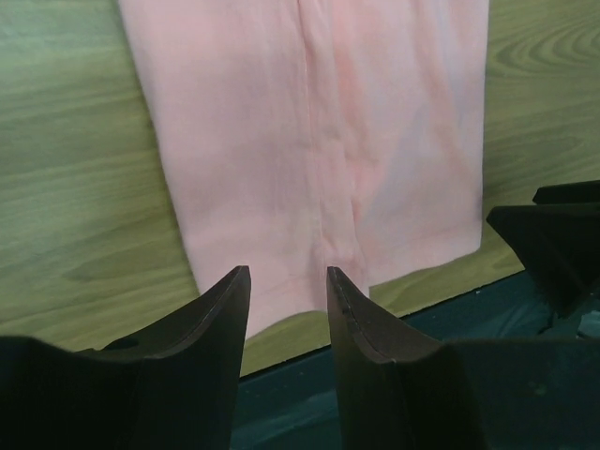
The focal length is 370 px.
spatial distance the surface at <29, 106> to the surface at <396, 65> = 191 millimetres
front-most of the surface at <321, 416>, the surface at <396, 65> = the surface at <396, 65>
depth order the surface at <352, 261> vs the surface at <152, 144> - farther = the surface at <352, 261>
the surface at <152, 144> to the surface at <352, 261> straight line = 135 millimetres
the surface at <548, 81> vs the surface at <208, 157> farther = the surface at <548, 81>
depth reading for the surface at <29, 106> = 161 millimetres
